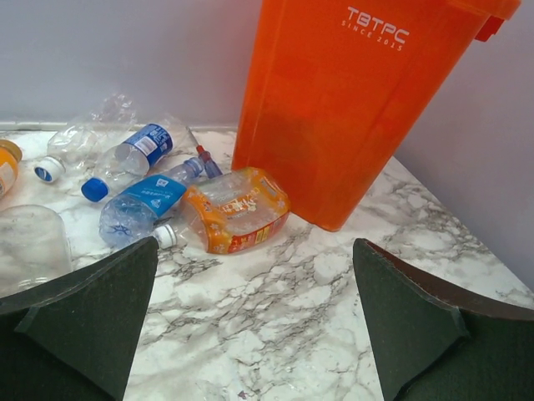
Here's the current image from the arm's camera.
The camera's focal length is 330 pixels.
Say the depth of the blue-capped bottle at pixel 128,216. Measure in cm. 42 cm
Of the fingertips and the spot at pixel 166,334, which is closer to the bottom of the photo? the spot at pixel 166,334
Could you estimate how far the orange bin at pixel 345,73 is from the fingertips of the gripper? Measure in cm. 33 cm
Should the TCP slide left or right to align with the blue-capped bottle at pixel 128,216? left
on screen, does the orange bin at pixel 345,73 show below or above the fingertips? above
